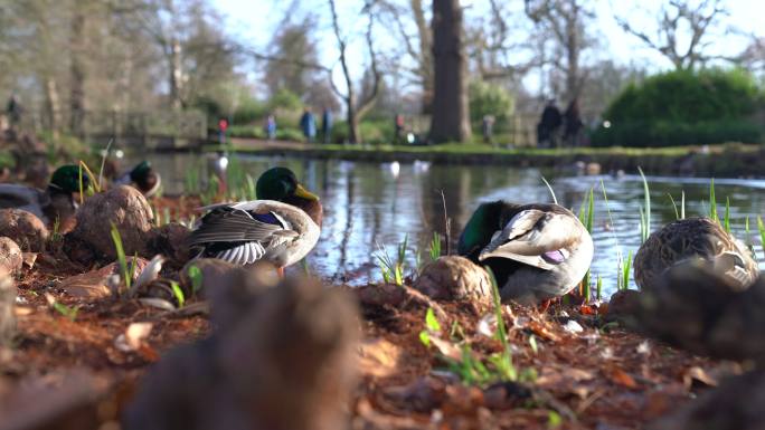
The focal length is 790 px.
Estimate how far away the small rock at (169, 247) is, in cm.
426.6
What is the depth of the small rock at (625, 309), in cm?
331.0
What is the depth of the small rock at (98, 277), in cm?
331.6
